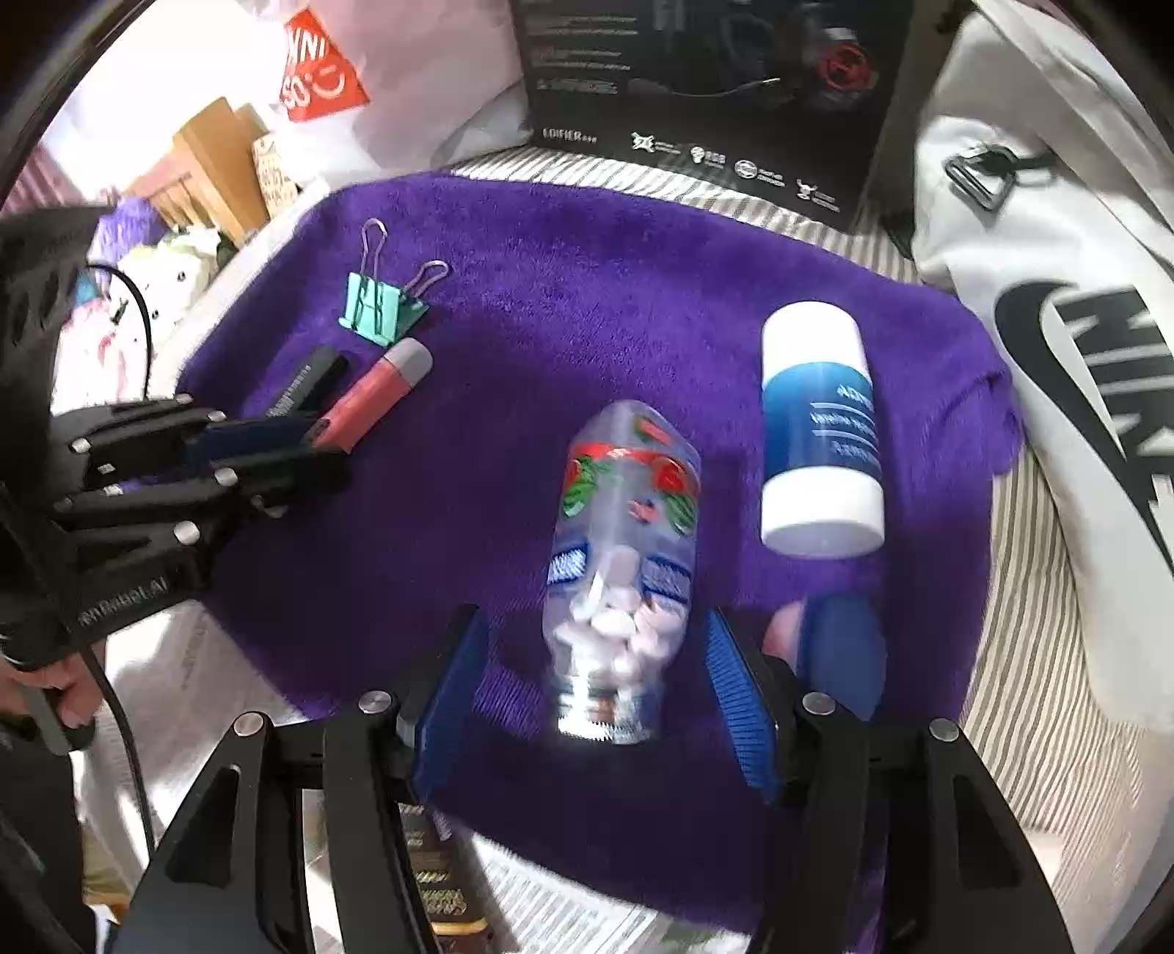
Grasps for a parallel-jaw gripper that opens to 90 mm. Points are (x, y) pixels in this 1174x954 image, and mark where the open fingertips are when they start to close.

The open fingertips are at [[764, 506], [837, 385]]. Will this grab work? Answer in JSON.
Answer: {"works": false, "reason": "too_narrow"}

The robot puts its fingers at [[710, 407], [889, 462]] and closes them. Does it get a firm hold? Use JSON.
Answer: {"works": true}

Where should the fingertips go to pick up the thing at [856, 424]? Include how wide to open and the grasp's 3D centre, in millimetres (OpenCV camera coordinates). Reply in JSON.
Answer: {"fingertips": [[714, 426], [886, 453]], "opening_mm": 62, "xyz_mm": [67, -19, 132]}

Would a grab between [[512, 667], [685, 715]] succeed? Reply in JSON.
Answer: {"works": true}

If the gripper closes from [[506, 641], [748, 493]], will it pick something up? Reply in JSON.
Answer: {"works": false, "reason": "blocked"}

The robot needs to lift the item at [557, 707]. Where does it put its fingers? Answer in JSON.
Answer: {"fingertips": [[519, 567], [728, 594]]}

